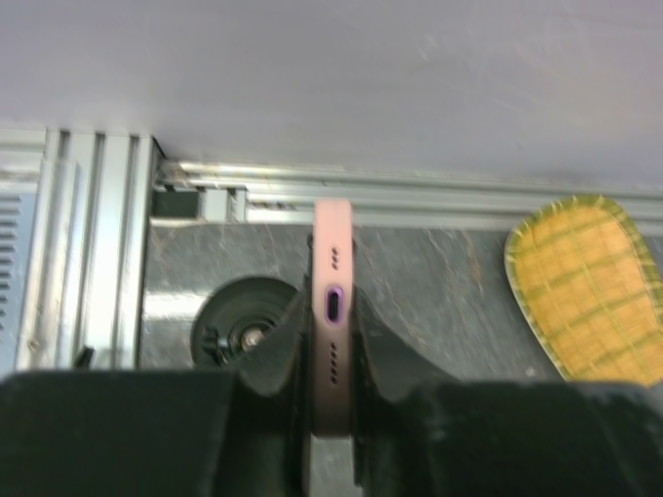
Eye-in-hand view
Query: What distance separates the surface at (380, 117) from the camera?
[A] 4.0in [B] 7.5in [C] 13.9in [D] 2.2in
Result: C
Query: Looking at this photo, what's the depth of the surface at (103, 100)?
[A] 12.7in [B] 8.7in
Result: A
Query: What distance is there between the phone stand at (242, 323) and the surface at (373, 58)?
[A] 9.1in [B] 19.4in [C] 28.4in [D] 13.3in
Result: A
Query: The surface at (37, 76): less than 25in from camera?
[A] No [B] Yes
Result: B
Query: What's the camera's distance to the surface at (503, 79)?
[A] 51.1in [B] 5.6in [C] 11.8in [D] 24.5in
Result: C
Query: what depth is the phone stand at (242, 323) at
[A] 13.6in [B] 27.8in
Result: A
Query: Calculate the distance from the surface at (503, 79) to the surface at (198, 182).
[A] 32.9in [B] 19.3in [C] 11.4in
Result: C
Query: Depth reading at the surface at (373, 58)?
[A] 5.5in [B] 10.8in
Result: B
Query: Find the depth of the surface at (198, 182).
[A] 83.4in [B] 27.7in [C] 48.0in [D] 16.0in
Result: D
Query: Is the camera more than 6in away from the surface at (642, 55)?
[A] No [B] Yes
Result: B
